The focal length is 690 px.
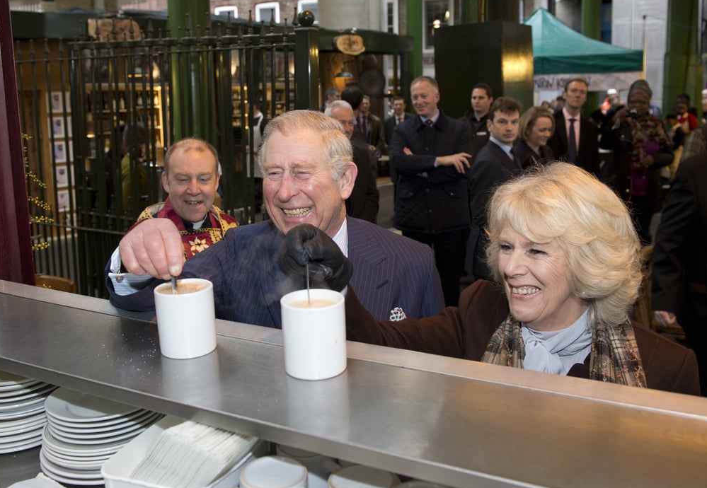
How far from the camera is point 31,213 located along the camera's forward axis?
7.00 m

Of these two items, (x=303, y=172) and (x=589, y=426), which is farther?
(x=303, y=172)

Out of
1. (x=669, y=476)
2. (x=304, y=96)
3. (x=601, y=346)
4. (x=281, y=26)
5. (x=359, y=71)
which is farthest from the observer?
(x=359, y=71)

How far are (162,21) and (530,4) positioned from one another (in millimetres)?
24378

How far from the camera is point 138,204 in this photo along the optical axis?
5504 millimetres

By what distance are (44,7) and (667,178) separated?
13459 mm

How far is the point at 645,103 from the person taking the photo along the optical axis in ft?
25.0

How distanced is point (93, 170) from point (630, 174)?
5.45 m

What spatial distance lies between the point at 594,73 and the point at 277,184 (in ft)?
37.4

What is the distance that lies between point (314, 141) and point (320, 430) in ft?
3.92

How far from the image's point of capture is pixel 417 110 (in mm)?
5872

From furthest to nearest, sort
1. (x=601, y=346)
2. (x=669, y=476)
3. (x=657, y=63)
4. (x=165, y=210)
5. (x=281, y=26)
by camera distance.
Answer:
(x=657, y=63)
(x=281, y=26)
(x=165, y=210)
(x=601, y=346)
(x=669, y=476)

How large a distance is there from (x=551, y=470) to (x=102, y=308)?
1.36 metres

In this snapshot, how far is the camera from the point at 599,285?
199 cm

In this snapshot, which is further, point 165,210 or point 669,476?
point 165,210

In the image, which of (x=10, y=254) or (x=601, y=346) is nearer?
(x=601, y=346)

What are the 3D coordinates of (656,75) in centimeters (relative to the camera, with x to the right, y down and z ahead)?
(1140, -635, 2601)

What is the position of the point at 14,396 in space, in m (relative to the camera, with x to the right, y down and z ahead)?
(-0.86, 0.38, 1.75)

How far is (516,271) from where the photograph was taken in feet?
6.56

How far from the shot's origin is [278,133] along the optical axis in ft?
7.22

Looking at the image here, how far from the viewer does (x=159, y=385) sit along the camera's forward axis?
1401mm

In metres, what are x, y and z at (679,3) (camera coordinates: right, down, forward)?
(10.85, -8.01, 22.97)

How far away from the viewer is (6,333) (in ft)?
5.76
